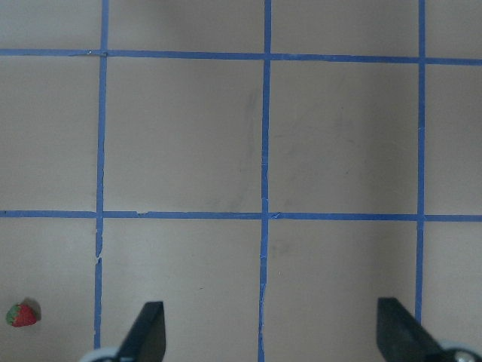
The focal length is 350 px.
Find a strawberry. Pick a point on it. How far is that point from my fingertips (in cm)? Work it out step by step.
Where the fingertips would meet: at (268, 308), depth ≈ 16.0 cm
Strawberry: at (20, 316), depth ≈ 48.7 cm
Forward = object depth − fingertip depth = 48.7 − 16.0 = 32.7 cm
Right of the fingertips ≈ -32.2 cm
Down from the fingertips ≈ 13.0 cm
Distance = √(forward² + right² + down²) = √(32.7² + (-32.2)² + 13.0²) = 47.7 cm
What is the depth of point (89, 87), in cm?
51.4
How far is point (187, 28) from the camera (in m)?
0.518
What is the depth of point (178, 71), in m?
0.518
